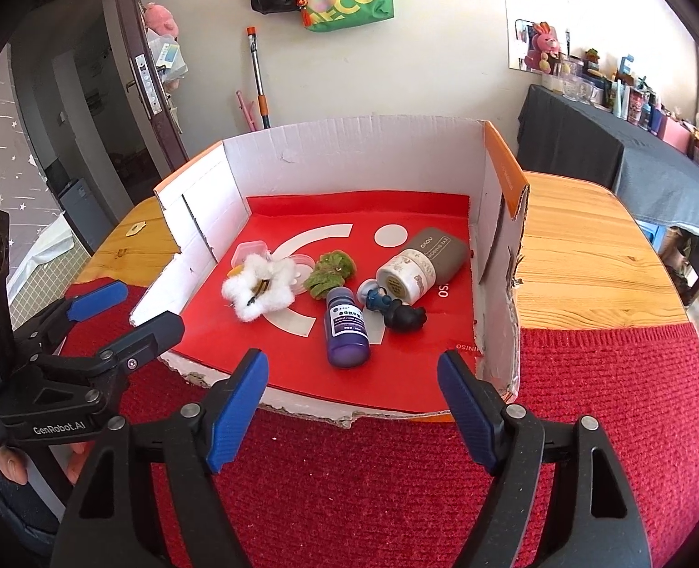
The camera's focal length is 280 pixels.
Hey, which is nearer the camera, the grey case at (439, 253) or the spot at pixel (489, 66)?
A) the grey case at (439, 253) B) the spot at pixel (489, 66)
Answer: A
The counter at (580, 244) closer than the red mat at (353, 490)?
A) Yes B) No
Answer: B
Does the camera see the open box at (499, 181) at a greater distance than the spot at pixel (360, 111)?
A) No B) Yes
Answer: A
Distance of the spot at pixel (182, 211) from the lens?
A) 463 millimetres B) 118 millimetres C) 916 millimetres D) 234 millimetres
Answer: D
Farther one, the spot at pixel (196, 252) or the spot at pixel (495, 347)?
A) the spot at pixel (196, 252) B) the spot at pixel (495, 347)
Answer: A
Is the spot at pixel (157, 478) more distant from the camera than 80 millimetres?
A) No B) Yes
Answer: B
